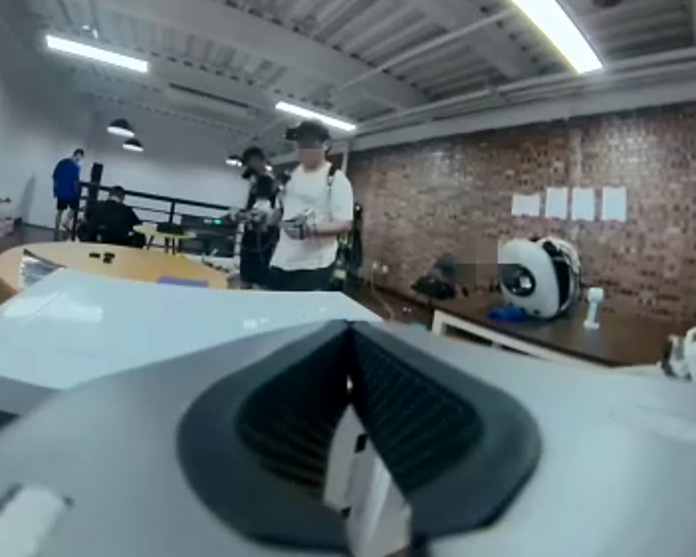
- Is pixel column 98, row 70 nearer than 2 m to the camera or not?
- No
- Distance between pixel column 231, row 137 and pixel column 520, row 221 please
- 4.27 m or so.
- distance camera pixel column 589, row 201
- Its depth is about 2.23 m.
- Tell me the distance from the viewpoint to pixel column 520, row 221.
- Close to 2.81 m.
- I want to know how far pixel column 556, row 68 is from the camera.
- It's 2.21 m away.
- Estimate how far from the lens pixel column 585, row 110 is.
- It's 2.07 m away.
